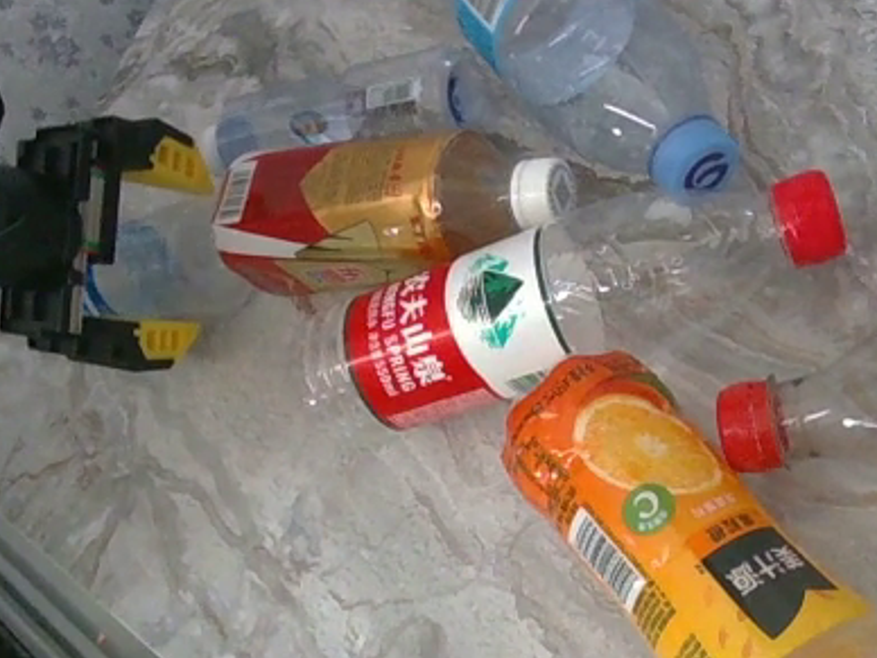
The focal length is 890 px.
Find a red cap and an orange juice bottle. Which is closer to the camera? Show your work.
Red cap: at (805, 206), depth ≈ 30.0 cm
Orange juice bottle: at (776, 654), depth ≈ 23.5 cm
Comparison: 23.5 < 30.0
Closer: orange juice bottle
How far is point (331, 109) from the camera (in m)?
0.45
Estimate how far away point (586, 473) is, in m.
0.29
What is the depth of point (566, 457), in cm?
29.2
